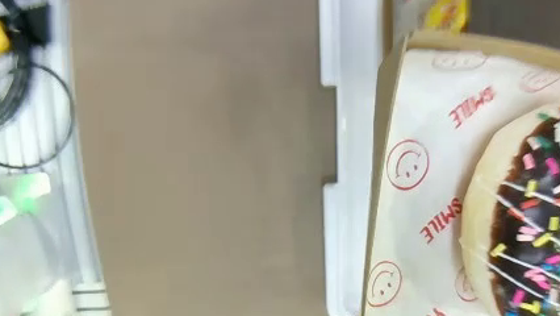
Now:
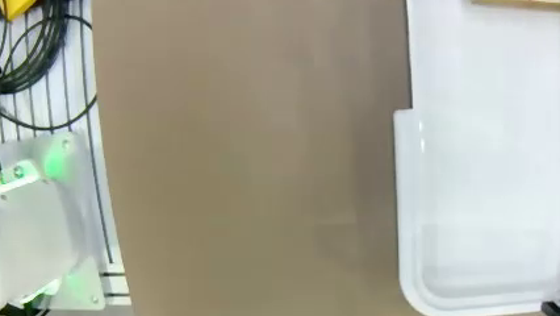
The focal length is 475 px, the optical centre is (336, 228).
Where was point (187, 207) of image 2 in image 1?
[159, 252]
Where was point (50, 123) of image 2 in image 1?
[23, 162]
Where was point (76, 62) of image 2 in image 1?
[46, 108]
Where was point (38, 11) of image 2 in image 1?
[8, 60]
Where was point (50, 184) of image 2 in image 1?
[26, 218]
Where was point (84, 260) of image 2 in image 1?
[57, 281]
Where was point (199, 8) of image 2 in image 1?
[167, 94]
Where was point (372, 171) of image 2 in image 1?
[306, 225]
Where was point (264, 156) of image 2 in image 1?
[221, 214]
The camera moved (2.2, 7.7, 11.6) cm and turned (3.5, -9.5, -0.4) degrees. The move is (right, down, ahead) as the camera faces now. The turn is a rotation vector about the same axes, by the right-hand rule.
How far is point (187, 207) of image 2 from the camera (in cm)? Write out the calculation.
Same point in image 1: (159, 252)
Lens distortion: too large to triangulate
Estimated depth ≈ 41.0 cm
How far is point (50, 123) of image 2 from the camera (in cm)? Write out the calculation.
Same point in image 1: (23, 162)
Lens distortion: too large to triangulate
Estimated depth ≈ 52.9 cm
